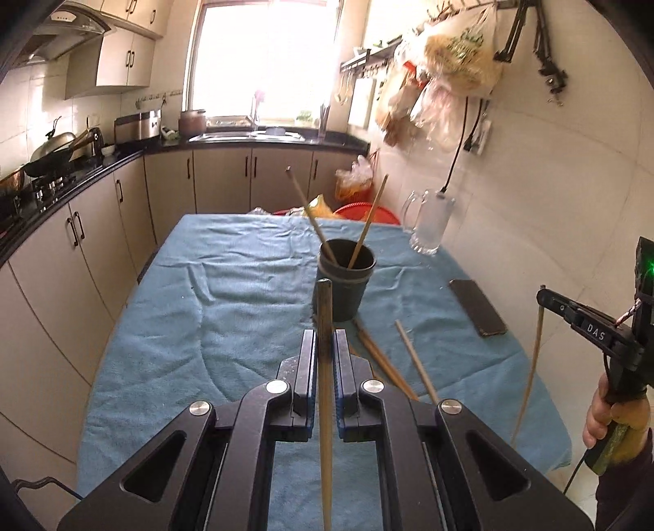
> camera to the blue towel at (225, 310) distance pls
Use mm. Just the number.
359
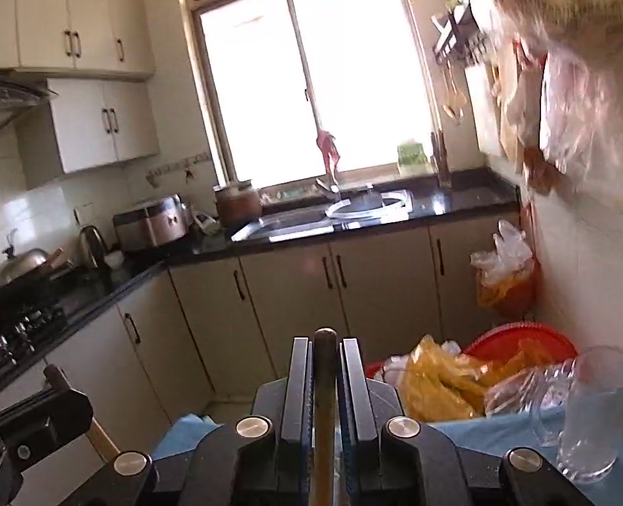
> camera to pixel (431, 305) distance pls
Use mm. Just the number.
1431
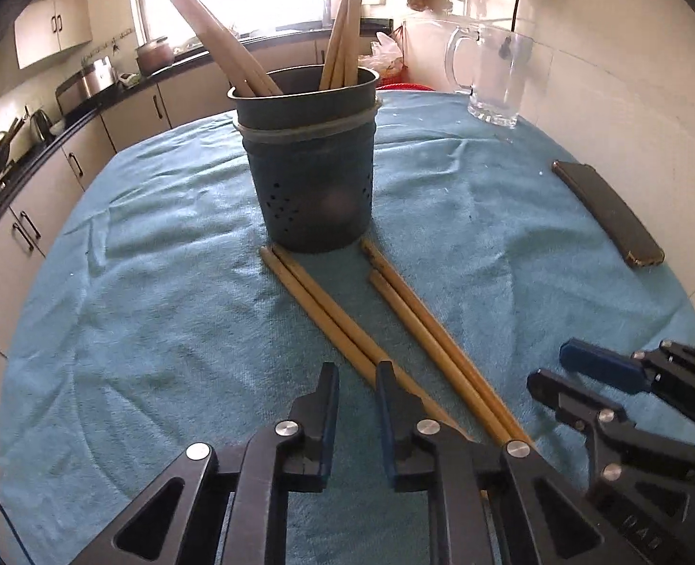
> camera to the blue towel at (146, 312) distance pls
Use mm. Just the number.
162
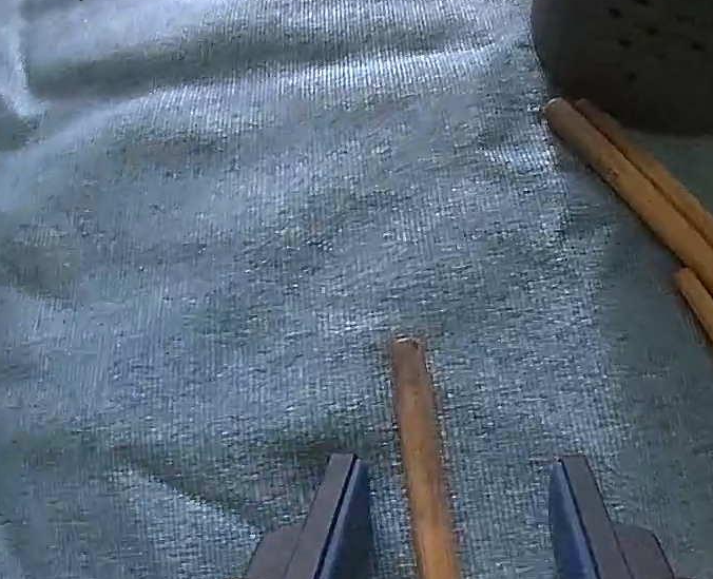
> camera to pixel (49, 366) distance pls
Use mm. Just the number.
148
